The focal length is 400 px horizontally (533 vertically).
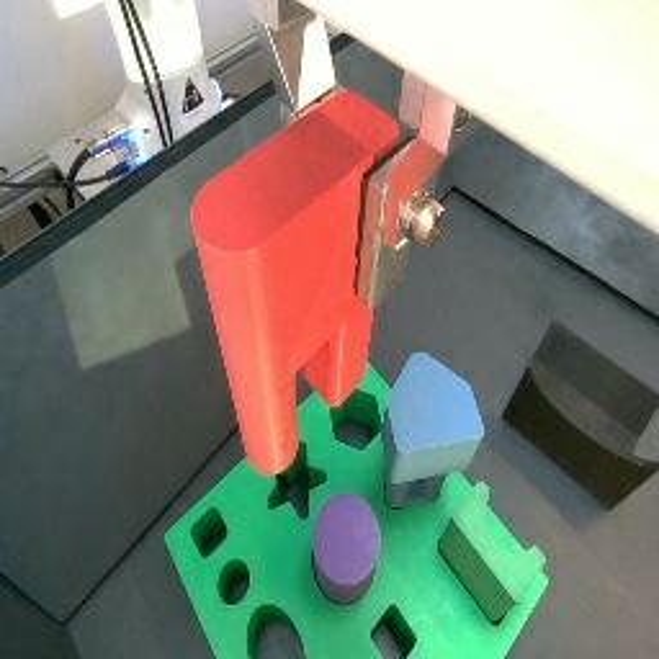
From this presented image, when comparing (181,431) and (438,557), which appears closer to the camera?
(438,557)

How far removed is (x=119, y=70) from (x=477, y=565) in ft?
2.778

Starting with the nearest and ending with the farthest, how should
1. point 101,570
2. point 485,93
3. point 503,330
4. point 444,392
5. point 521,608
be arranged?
1. point 485,93
2. point 444,392
3. point 521,608
4. point 101,570
5. point 503,330

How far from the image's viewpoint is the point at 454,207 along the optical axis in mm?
619

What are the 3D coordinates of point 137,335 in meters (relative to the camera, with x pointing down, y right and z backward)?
(0.003, -0.178, -0.388)

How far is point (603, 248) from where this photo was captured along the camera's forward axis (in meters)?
0.530

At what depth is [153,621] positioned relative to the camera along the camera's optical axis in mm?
359

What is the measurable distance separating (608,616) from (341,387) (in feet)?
1.129

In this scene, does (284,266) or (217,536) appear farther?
(217,536)

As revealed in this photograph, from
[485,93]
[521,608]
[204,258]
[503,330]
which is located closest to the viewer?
[485,93]

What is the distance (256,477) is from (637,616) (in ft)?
1.154

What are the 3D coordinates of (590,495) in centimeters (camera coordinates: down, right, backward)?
(12.5, 27.4, -40.6)

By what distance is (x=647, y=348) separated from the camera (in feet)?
1.608

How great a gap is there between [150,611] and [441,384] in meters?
0.300

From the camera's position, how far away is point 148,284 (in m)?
0.392

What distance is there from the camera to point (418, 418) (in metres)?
0.282

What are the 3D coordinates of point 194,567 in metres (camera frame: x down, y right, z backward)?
(0.147, -0.106, -0.334)

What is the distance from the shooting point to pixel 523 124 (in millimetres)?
68

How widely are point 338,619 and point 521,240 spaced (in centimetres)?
46.9

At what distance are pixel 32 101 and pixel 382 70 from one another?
1.939ft

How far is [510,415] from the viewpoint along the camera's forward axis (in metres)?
0.438

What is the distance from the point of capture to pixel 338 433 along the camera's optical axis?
44.2cm
